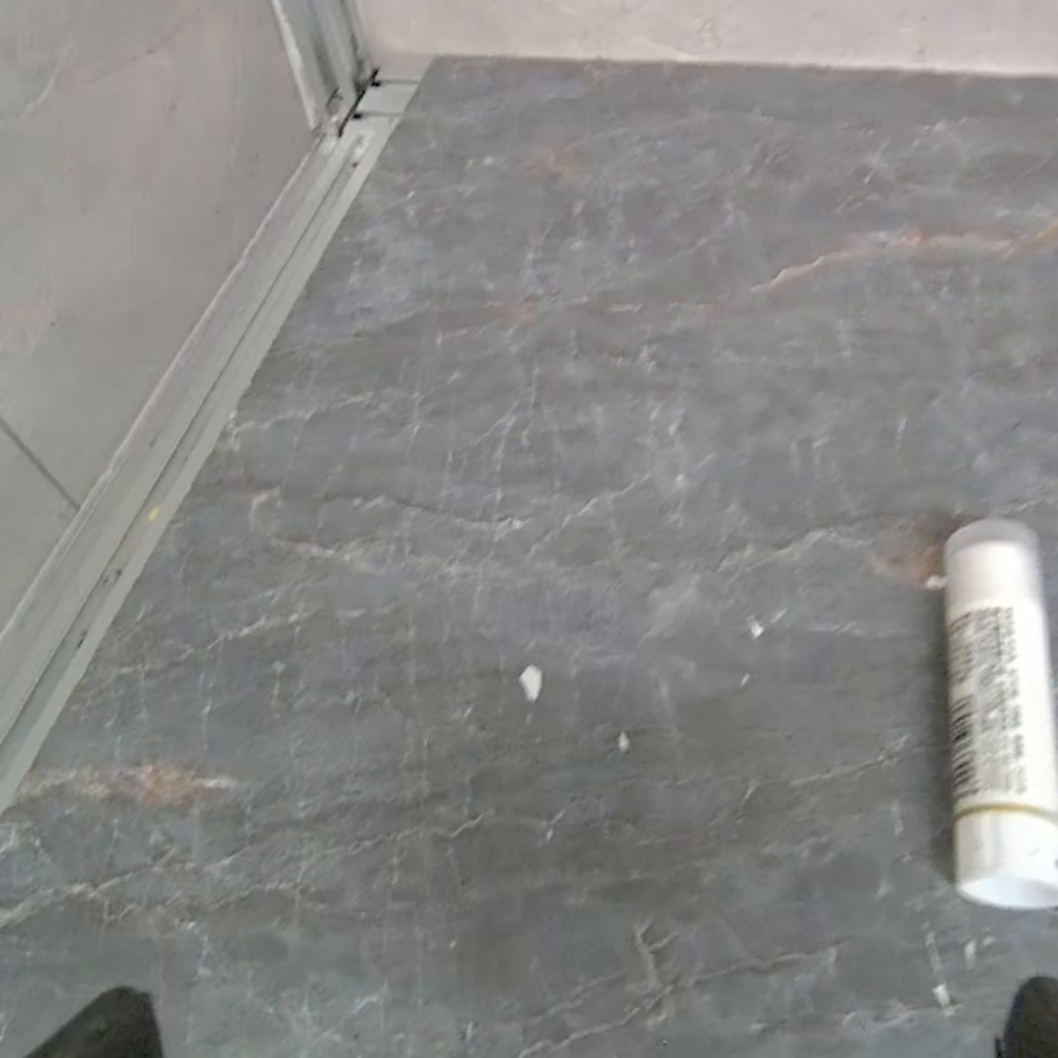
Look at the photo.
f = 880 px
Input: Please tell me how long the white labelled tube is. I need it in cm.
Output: My estimate is 10.1 centimetres.
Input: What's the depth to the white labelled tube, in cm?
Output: 22.8 centimetres.
